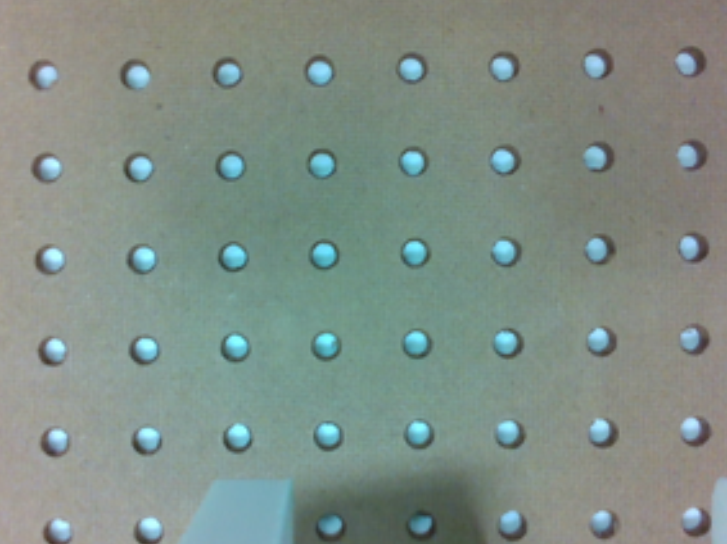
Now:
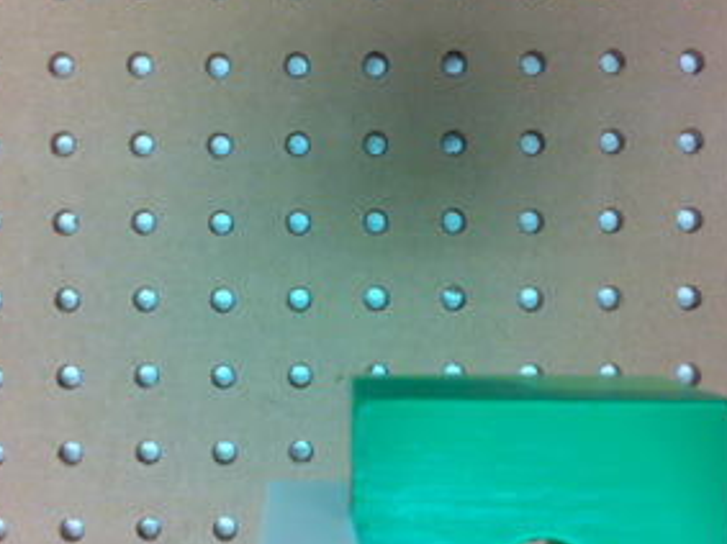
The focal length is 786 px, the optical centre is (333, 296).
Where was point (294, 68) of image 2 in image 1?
[230, 258]
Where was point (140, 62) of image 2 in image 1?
[51, 255]
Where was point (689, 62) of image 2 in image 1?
[690, 247]
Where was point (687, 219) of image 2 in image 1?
[691, 429]
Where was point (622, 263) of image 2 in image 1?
[618, 482]
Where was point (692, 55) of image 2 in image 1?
[693, 238]
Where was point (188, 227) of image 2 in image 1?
[108, 445]
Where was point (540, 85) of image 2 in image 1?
[516, 277]
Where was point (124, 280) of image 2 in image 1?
[33, 509]
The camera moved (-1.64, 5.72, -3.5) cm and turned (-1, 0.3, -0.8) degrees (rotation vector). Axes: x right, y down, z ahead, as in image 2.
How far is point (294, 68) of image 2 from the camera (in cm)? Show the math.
Match in image 1: (230, 258)
Lens distortion: small
Without the rotation = (230, 258) rotated by (1, -0.3, 0.8) degrees = (226, 243)
Shift in y = 243 - 68 = 175 px
Pixels from centre = 243 - 296 = -53 px
Depth = (focal length * move down - pixels from centre * move ahead) / shift = (786 * 5.72 - (-53) * (-3.5)) / 175 = (4495.92 - 185.5) / 175 = 4310.42 / 175 = 24.6 cm
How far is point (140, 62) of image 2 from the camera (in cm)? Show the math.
Match in image 1: (51, 255)
Lens distortion: small
Without the rotation = (51, 255) rotated by (1, -0.3, 0.8) degrees = (47, 237)
Shift in y = 237 - 62 = 175 px
Pixels from centre = 237 - 296 = -59 px
Depth = (focal length * move down - pixels from centre * move ahead) / shift = (786 * 5.72 - (-59) * (-3.5)) / 175 = (4495.92 - 206.5) / 175 = 4289.42 / 175 = 24.5 cm
